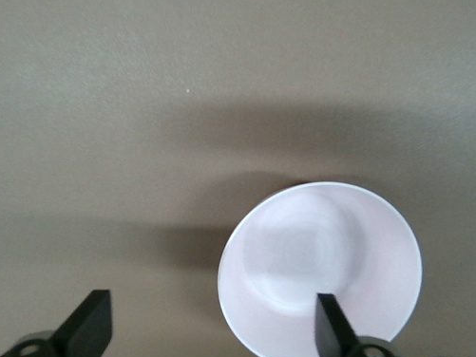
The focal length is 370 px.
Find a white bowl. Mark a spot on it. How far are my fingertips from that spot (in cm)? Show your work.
Where the fingertips would meet: pixel (213, 316), depth: about 16.4 cm
White bowl: pixel (333, 238), depth: about 25.4 cm
Ahead = object depth - fingertip depth = 25.4 - 16.4 = 9.0 cm
Right of the fingertips: about 7.8 cm
Down from the fingertips: about -1.9 cm
Straight-line distance = sqrt(ahead^2 + right^2 + down^2) = sqrt(9.0^2 + 7.8^2 + (-1.9)^2) = 12.1 cm
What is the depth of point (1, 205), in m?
0.242
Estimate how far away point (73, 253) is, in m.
0.250
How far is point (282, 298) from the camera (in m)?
0.262
